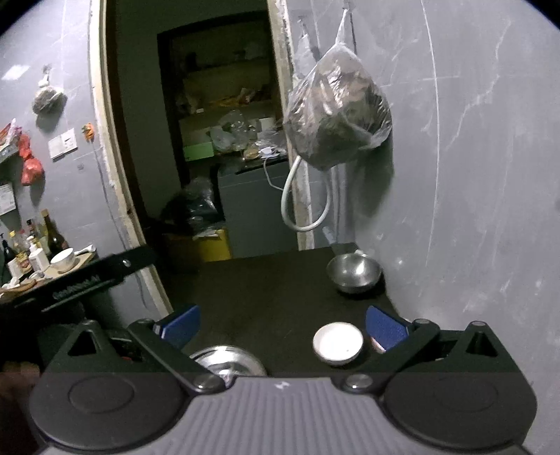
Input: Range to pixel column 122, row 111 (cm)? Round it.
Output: 86
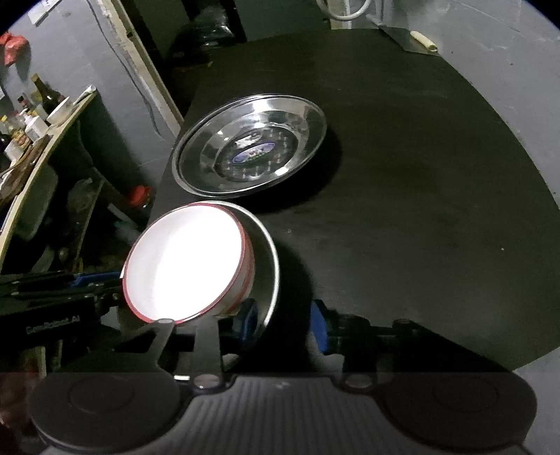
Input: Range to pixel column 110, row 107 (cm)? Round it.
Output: 79
